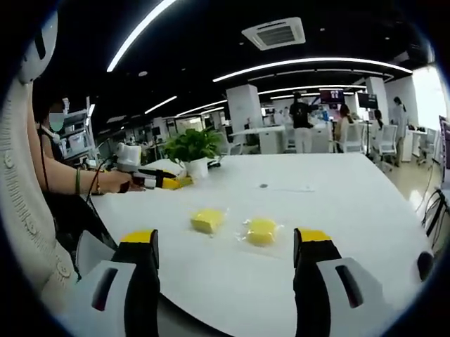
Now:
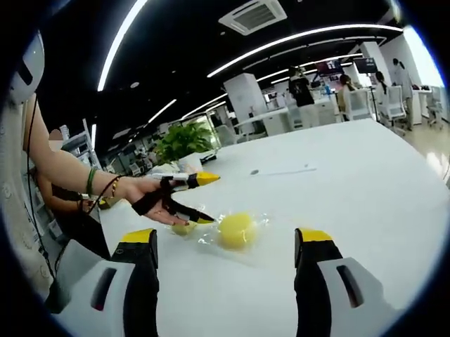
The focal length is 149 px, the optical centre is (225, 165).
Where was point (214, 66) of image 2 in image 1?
[222, 72]
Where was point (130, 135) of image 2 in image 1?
[124, 122]
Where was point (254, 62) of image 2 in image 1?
[261, 76]
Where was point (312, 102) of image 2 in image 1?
[309, 126]
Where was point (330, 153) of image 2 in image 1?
[326, 180]
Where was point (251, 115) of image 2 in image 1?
[247, 126]
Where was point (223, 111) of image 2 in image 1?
[218, 116]
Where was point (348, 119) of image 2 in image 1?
[341, 148]
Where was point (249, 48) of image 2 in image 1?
[261, 63]
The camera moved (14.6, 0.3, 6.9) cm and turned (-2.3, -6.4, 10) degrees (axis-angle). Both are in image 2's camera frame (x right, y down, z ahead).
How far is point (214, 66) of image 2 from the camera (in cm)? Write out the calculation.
In image 1: (222, 72)
Lens distortion: too large to triangulate
Depth ≈ 360.9 cm
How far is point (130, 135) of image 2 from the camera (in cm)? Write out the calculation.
In image 1: (124, 122)
Lens distortion: too large to triangulate
Depth ≈ 535.7 cm
